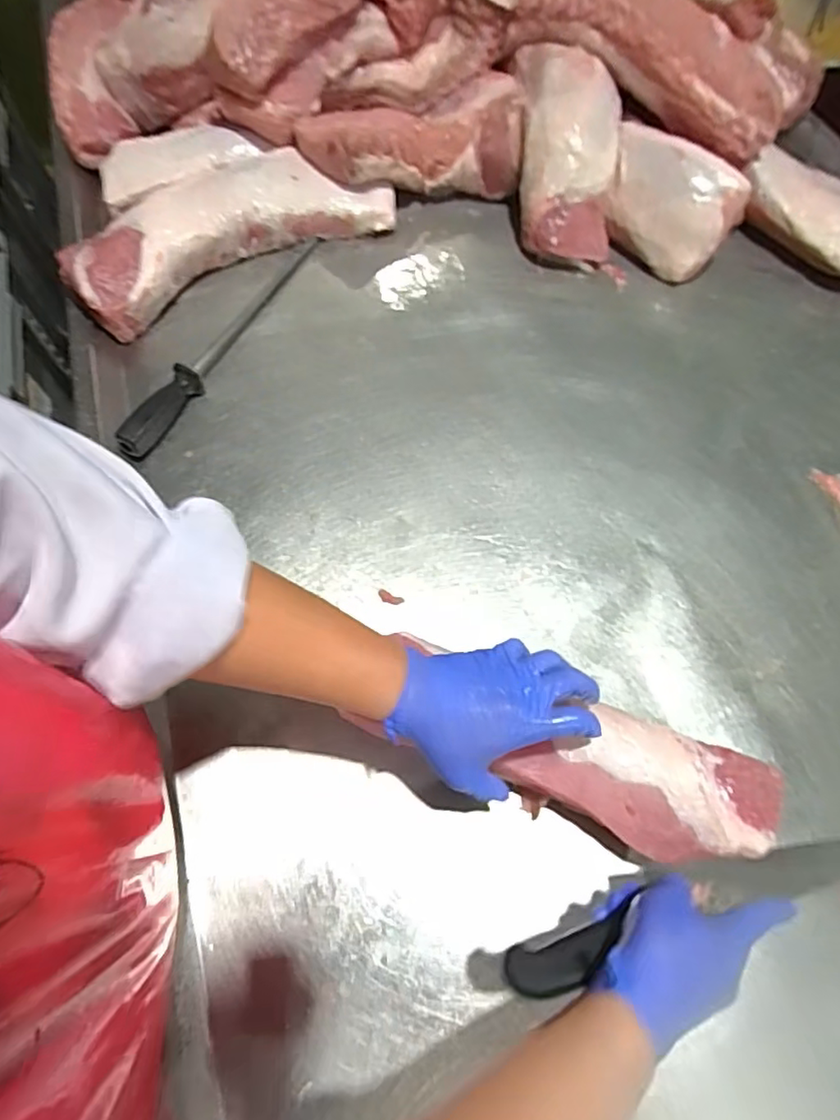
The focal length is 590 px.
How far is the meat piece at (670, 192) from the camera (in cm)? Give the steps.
Edge pixels: (620, 132), (750, 197)
Physical size ≈ 19.9 cm
Size in pixels = √((750 − 620)² + (197 − 132)²) = 145 px
Distance = focal length × physical size ÷ size in pixels = 590 × 19.9 ÷ 145 = 81.0 cm
